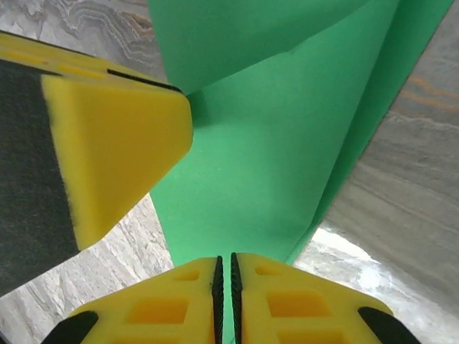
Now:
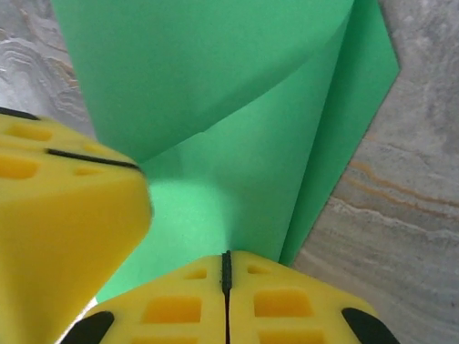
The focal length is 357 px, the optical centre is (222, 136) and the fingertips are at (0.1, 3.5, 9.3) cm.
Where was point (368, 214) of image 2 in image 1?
[420, 122]
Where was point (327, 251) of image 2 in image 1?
[381, 160]
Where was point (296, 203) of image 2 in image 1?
[350, 129]
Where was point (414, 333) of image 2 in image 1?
[458, 225]
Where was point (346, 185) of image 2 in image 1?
[402, 98]
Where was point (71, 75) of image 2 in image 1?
[143, 25]
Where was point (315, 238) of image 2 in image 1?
[371, 150]
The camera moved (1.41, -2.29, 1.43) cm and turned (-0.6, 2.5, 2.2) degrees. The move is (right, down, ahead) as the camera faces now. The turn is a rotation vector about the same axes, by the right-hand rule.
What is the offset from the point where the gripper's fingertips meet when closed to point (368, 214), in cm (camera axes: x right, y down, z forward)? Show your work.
In image 1: (420, 122)
Lens distortion: small
Corrected for the turn = (420, 122) rotated by (0.6, -2.5, -2.2) degrees = (399, 111)
Shift in y = 111 − 214 = -103 px
Pixels from centre = 111 − 136 = -25 px
Depth = (focal length × move down − pixels from centre × move ahead) ÷ shift = (357 × (-2.29) − (-25) × 1.43) ÷ (-103) = (-817.53 − (-35.75)) ÷ (-103) = -781.78 ÷ (-103) = 7.6 cm
Right of the camera = (x − centre x) × depth ÷ focal length = (368 − 222) × 7.6 ÷ 357 = 3.1 cm
Down from the camera = (y − centre y) × depth ÷ focal length = (214 − 136) × 7.6 ÷ 357 = 1.7 cm
Offset = (right, down, depth) − fingertips = (3.1, 1.7, 7.6) − (0.1, 3.5, 9.3) = (3.0, -1.8, -1.7) cm
Between the fingers? no
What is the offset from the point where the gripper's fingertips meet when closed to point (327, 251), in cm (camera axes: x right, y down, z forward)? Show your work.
In image 1: (381, 160)
Lens distortion: small
Corrected for the turn = (381, 160) rotated by (0.6, -2.5, -2.2) degrees = (363, 150)
Shift in y = 150 − 251 = -101 px
Pixels from centre = 150 − 136 = 14 px
Depth = (focal length × move down − pixels from centre × move ahead) ÷ shift = (357 × (-2.29) − 14 × 1.43) ÷ (-101) = (-817.53 − 20.02) ÷ (-101) = -837.55 ÷ (-101) = 8.3 cm
Right of the camera = (x − centre x) × depth ÷ focal length = (327 − 222) × 8.3 ÷ 357 = 2.4 cm
Down from the camera = (y − centre y) × depth ÷ focal length = (251 − 136) × 8.3 ÷ 357 = 2.7 cm
Offset = (right, down, depth) − fingertips = (2.4, 2.7, 8.3) − (0.1, 3.5, 9.3) = (2.3, -0.8, -1.0) cm
Between the fingers? maybe
